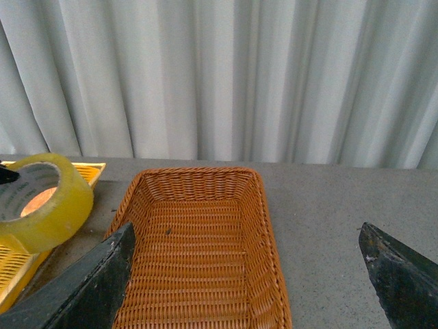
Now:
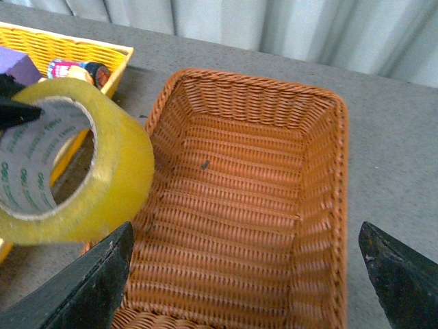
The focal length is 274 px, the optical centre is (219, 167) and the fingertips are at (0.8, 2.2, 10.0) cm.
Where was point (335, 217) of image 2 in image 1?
[266, 235]
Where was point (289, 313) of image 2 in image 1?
[252, 319]
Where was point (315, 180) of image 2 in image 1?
[250, 223]
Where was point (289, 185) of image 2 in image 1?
[234, 233]
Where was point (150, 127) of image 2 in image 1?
[122, 211]
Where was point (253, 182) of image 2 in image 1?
[207, 236]
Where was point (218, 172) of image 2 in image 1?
[179, 234]
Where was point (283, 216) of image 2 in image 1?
[234, 253]
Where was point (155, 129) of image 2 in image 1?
[128, 207]
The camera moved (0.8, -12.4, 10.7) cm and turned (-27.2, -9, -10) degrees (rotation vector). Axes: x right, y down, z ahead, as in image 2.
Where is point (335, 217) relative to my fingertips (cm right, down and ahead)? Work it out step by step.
Match in image 1: (266, 235)
Lens distortion: small
With the camera's turn undone = (266, 235) rotated by (27.2, 9, 10) degrees = (310, 114)
Parallax in y = 114 − 217 = -103 px
Pixels from centre = 114 − 167 = -53 px
Depth = (focal length × move down − pixels from centre × move ahead) / parallax = (274 × (-12.4) − (-53) × 10.7) / (-103) = (-3397.6 − (-567.1)) / (-103) = -2830.5 / (-103) = 27.5 cm
Right of the camera ≈ 11.8 cm
Down from the camera ≈ 5.0 cm
Offset = (right, down, depth) − fingertips = (11.8, 5.0, 27.5) − (0.8, 2.2, 10.0) = (11.0, 2.8, 17.5) cm
Between the fingers? no
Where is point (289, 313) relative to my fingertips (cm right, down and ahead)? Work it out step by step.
Match in image 1: (252, 319)
Lens distortion: small
With the camera's turn undone = (252, 319) rotated by (27.2, 9, 10) degrees = (276, 184)
Parallax in y = 184 − 313 = -129 px
Pixels from centre = 184 − 167 = 17 px
Depth = (focal length × move down − pixels from centre × move ahead) / parallax = (274 × (-12.4) − 17 × 10.7) / (-129) = (-3397.6 − 181.9) / (-129) = -3579.5 / (-129) = 27.7 cm
Right of the camera ≈ 7.2 cm
Down from the camera ≈ 14.9 cm
Offset = (right, down, depth) − fingertips = (7.2, 14.9, 27.7) − (0.8, 2.2, 10.0) = (6.4, 12.7, 17.7) cm
Between the fingers? no
